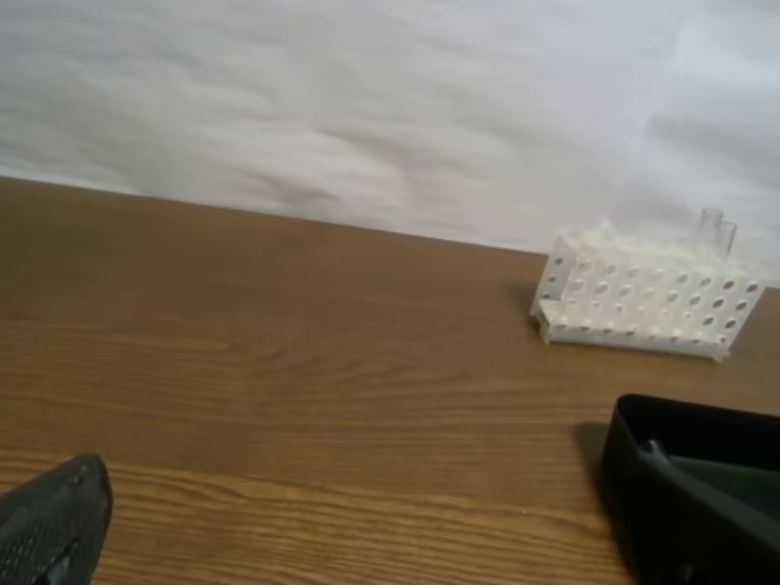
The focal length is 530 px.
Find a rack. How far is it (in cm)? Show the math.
Position in the image: (645, 291)
Endpoints: (544, 266), (764, 289)
Span in the image = √((764 − 544)² + (289 − 266)²) = 221 px
True span ≈ 18.9 cm
Distance = focal length × true span / span in the image = 530 × 18.9 / 221 = 45.3 cm
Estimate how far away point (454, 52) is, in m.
0.543
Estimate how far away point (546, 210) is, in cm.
62.5
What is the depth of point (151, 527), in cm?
27.0
